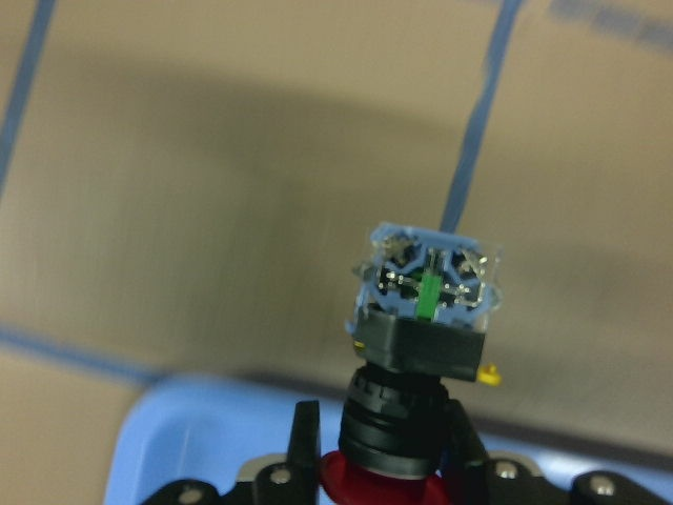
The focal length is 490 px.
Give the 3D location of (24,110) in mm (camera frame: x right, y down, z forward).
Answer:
(-188, -84, 288)

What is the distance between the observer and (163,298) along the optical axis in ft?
0.945

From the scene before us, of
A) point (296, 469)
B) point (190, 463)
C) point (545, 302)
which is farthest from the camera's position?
point (545, 302)

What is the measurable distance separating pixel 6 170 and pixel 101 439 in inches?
6.58

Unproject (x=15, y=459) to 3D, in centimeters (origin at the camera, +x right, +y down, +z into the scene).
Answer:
(-18.7, 11.9, 27.8)

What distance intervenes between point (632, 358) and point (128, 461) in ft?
0.983

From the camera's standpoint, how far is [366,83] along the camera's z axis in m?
0.302

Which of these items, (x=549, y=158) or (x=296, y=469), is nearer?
(x=296, y=469)

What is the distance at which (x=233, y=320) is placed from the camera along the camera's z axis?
289mm

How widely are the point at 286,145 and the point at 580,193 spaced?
185 millimetres

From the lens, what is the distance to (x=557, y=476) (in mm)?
274

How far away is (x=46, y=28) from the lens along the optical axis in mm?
292

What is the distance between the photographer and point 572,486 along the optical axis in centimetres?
10.5

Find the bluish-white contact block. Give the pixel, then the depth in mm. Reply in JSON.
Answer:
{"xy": [426, 288], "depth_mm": 129}

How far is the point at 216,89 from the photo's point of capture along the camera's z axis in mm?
298

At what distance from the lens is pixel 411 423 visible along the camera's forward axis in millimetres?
132

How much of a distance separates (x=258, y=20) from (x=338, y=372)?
222 mm

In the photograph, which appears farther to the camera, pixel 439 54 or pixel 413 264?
pixel 439 54
